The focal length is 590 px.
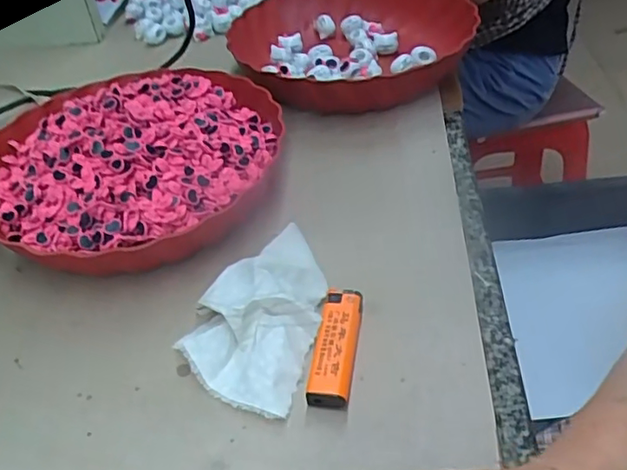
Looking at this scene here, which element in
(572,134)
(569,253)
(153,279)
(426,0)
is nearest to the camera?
(153,279)

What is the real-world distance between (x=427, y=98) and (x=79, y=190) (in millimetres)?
315

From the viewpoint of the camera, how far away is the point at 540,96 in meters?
0.983

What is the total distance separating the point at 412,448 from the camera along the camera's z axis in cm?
31.0

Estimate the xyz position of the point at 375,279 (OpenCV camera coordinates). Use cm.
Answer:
(4.4, 3.1, 41.2)

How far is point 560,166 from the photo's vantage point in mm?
1176

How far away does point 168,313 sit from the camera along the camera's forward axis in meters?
0.398

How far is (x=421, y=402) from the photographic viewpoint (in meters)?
0.328

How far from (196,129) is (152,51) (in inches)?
12.71

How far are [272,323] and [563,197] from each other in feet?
1.533

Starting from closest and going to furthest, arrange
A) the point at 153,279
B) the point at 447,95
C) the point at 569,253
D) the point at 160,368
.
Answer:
the point at 160,368
the point at 153,279
the point at 447,95
the point at 569,253

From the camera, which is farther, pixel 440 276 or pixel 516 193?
pixel 516 193

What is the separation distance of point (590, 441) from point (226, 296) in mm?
220

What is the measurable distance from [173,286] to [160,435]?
0.359 ft

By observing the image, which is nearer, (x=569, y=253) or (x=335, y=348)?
(x=335, y=348)

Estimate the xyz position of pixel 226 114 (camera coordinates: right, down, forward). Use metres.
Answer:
(-0.073, -0.102, 0.500)

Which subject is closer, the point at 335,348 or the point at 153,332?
the point at 335,348

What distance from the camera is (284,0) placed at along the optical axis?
0.723 meters

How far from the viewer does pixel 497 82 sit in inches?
36.68

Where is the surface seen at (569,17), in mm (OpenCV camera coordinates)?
(440, -374, 1005)

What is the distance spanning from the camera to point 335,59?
59.7cm

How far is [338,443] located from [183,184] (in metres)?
0.213

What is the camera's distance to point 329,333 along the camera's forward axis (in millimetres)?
354
